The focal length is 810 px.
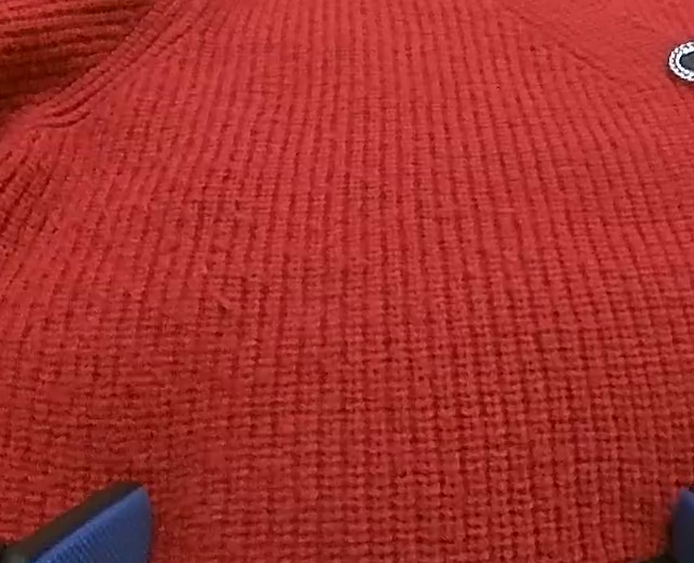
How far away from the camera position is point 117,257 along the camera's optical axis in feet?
0.599

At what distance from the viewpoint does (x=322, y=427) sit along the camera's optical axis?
15.4 cm

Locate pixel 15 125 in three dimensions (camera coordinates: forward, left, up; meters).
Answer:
(0.216, 0.096, 0.045)

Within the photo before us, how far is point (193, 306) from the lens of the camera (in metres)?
0.172

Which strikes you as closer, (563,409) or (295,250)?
(563,409)

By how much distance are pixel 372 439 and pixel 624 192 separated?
92 mm

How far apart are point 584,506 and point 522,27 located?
16.8cm

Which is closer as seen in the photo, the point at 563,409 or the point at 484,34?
the point at 563,409

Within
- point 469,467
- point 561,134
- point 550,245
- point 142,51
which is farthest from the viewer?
point 142,51

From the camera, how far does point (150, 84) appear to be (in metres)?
0.229

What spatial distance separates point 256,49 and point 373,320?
0.382 ft

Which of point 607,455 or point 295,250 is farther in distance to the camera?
point 295,250

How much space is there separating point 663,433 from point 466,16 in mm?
162

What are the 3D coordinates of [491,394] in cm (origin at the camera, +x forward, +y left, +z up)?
(15.6, -2.8, -2.2)

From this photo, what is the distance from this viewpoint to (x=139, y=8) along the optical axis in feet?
0.803

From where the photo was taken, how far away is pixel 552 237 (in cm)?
18.1

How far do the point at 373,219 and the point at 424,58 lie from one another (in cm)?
7.5

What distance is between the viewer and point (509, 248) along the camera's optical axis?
18.0 centimetres

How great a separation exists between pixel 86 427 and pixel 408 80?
0.439 ft

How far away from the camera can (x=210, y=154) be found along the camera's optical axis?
0.206 m

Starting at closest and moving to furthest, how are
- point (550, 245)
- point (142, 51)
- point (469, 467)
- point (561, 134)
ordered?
point (469, 467), point (550, 245), point (561, 134), point (142, 51)

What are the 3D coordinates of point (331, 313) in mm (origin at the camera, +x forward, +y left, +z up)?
(170, 3, -7)

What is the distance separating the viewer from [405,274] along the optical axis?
6.95 inches
